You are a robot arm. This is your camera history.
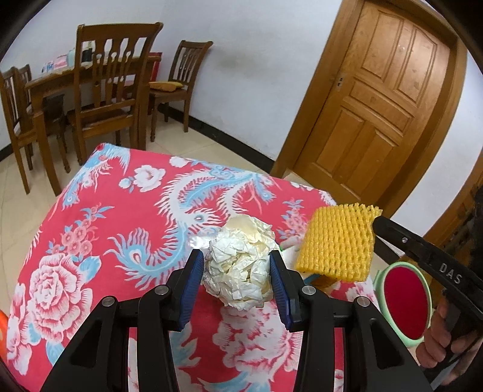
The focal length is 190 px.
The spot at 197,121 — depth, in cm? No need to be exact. 168 cm
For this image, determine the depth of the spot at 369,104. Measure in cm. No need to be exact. 97 cm
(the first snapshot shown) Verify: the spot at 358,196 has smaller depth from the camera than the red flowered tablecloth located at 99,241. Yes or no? no
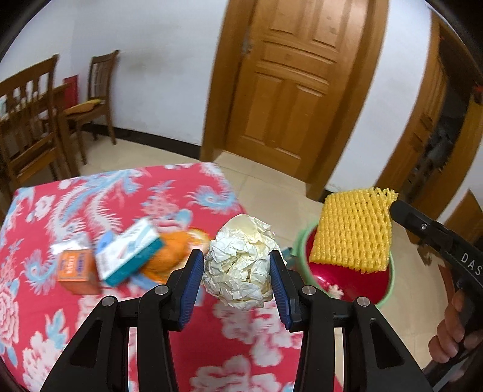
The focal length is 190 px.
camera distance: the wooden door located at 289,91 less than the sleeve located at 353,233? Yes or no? no
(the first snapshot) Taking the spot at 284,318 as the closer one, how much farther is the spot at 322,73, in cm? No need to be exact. 82 cm
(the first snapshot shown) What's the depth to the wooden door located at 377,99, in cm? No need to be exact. 90 cm
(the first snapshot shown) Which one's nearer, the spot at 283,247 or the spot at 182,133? the spot at 283,247
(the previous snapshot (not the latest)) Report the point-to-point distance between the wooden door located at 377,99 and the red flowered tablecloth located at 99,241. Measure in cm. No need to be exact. 163 cm
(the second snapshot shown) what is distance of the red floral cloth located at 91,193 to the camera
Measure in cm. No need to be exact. 29 cm
